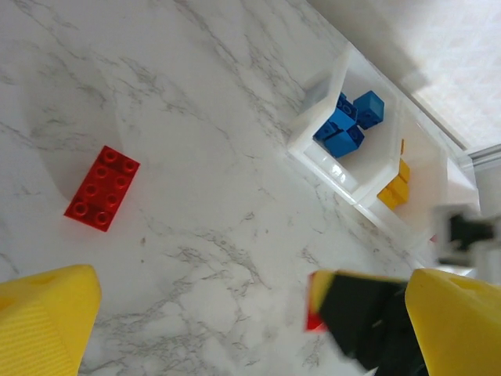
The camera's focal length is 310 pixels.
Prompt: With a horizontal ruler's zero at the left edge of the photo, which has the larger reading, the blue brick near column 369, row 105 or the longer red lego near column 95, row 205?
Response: The blue brick

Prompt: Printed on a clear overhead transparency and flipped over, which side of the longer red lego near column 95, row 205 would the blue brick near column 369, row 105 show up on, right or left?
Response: Left

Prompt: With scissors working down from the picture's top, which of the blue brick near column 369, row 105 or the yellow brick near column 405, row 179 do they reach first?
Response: The blue brick

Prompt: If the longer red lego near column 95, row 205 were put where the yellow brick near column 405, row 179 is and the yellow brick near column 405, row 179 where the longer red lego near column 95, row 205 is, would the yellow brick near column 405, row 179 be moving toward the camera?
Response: Yes

